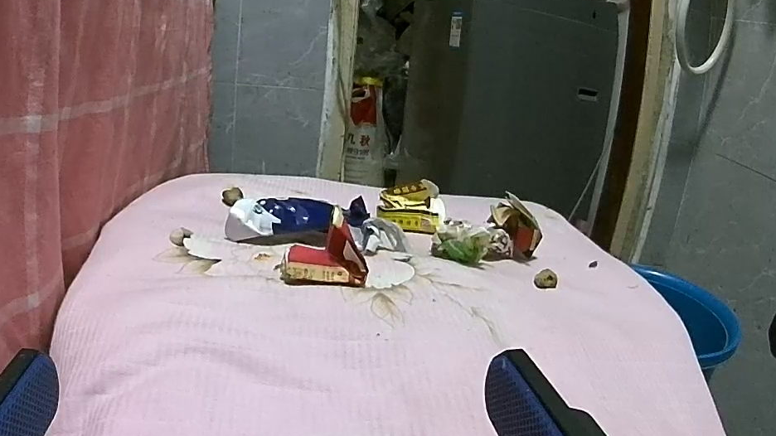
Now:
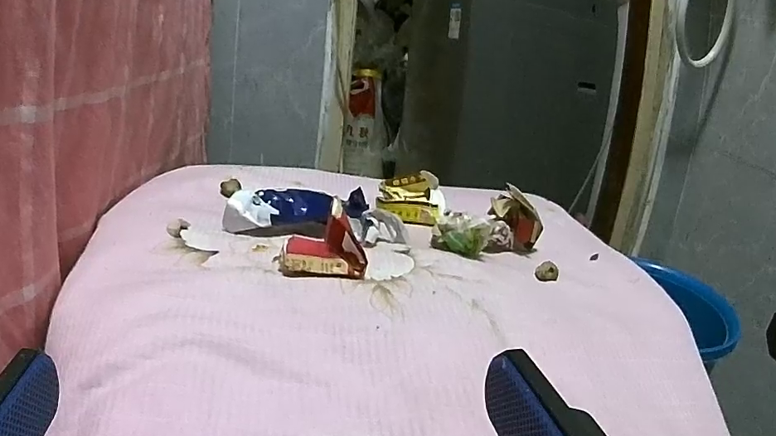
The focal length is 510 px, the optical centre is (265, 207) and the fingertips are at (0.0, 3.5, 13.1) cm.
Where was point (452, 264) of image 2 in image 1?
[452, 272]
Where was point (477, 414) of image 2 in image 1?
[477, 417]
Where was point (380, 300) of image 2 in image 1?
[380, 307]
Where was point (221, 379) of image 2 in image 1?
[224, 384]
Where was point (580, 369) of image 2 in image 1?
[580, 371]
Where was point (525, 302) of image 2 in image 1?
[524, 308]
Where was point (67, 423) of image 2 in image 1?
[71, 427]
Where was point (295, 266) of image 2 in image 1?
[297, 274]
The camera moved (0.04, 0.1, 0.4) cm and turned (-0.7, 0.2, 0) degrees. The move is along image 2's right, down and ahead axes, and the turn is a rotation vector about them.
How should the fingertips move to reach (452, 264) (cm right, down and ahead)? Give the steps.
Match in image 1: (452, 272)
Lens distortion: small
With the camera's turn undone = (452, 272) rotated by (0.7, -0.2, 0) degrees = (450, 266)
Shift in x = 450 - 452 = -2 px, too small to triangulate
Depth ≈ 34.1 cm
Right of the camera ≈ 13.1 cm
Down from the camera ≈ 4.0 cm
Offset = (right, down, depth) - fingertips = (13.1, 4.0, 34.1) - (0.0, 3.5, 13.1) = (13.1, 0.5, 21.0) cm
Would the fingertips close on that exact spot? no
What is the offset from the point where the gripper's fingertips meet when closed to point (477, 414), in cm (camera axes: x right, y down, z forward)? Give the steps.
Match in image 1: (477, 417)
Lens distortion: too large to triangulate
Depth ≈ 21.2 cm
Right of the camera ≈ 10.0 cm
Down from the camera ≈ 9.8 cm
Offset = (right, down, depth) - fingertips = (10.0, 9.8, 21.2) - (0.0, 3.5, 13.1) = (10.0, 6.3, 8.1) cm
Would the fingertips close on that exact spot? no
